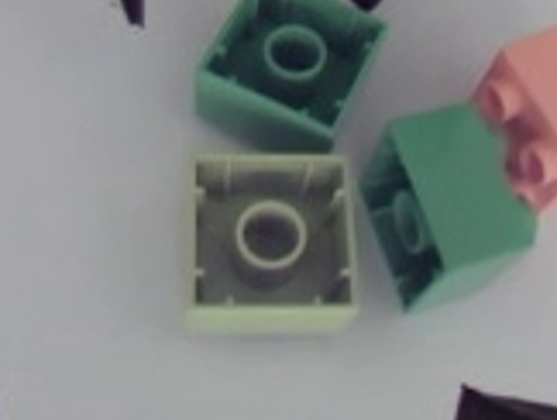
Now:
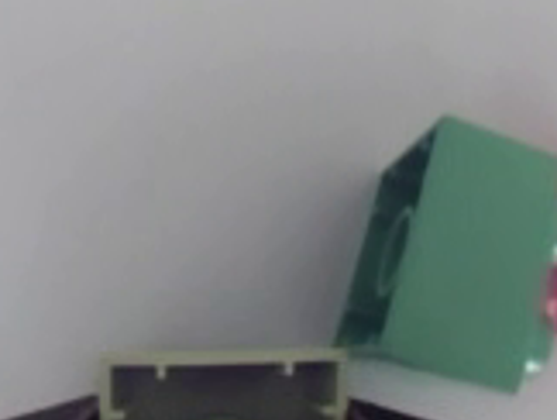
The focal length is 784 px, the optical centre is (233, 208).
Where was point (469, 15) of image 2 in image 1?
[434, 11]
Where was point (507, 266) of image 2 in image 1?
[448, 115]
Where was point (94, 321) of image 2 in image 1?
[174, 188]
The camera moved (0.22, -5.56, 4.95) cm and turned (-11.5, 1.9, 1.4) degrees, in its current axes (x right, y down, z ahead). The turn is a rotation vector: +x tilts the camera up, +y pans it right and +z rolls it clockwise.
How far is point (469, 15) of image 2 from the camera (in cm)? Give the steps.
Match in image 1: (434, 11)
Lens distortion: too large to triangulate
Estimated depth ≈ 13.2 cm
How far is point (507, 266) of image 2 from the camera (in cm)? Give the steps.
Match in image 1: (448, 115)
Lens distortion: too large to triangulate
Estimated depth ≈ 9.3 cm
